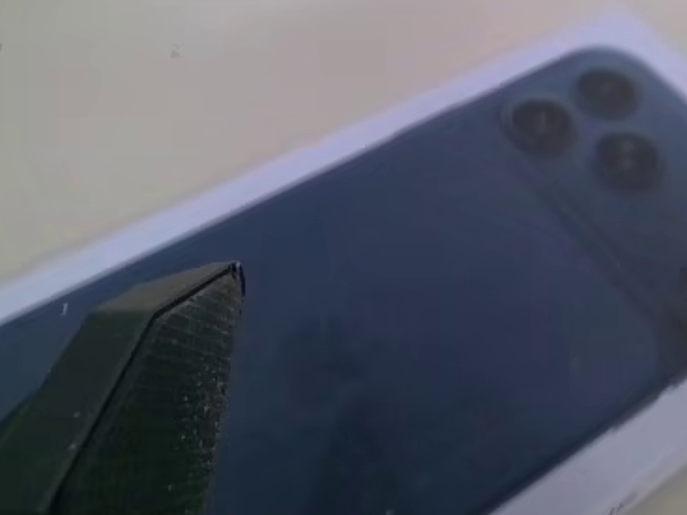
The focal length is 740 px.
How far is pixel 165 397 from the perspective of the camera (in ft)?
0.251

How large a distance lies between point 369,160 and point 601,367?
65 millimetres

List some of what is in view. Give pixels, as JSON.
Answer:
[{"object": "lid", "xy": [405, 353]}]

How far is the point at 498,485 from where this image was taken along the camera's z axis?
11.6cm

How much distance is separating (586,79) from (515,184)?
0.121 feet

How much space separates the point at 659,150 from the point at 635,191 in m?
0.014

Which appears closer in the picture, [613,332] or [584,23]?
[613,332]

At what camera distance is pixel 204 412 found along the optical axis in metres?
0.088

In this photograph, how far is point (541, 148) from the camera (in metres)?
0.154

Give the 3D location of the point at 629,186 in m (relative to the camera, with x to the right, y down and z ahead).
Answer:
(0.059, -0.015, 0.146)

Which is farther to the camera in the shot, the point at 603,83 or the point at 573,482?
the point at 603,83

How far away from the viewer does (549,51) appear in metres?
0.172

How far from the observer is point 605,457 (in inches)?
4.62

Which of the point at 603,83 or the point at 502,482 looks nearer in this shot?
the point at 502,482

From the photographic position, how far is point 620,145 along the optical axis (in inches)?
6.00

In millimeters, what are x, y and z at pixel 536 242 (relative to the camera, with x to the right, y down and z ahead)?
(37, -3, 140)

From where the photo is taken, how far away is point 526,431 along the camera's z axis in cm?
12.0

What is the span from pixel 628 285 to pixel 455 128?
0.051 m
